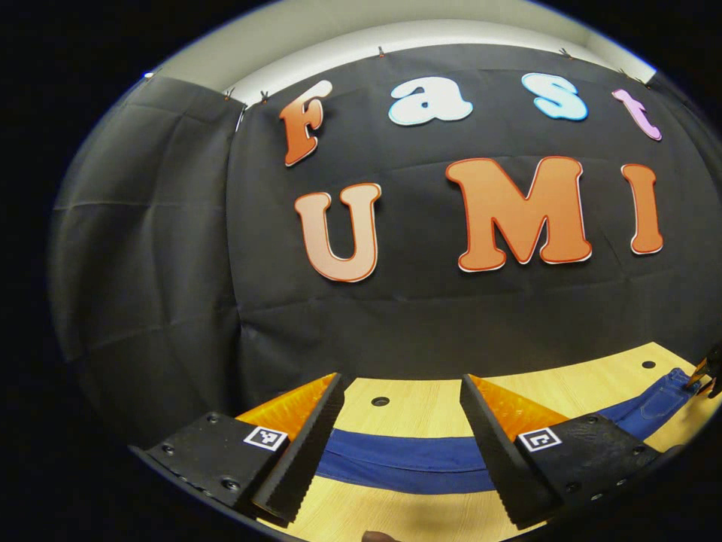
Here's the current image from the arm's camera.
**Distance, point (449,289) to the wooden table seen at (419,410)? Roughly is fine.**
~38 cm

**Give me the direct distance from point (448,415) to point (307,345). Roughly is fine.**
About 50 cm.

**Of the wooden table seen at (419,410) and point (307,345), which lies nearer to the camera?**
The wooden table seen at (419,410) is nearer the lens.

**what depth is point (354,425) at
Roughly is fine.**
It's roughly 49 cm from the lens.

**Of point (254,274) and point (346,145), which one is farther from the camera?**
Point (254,274) is further.

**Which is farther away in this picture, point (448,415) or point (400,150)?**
Point (400,150) is farther.

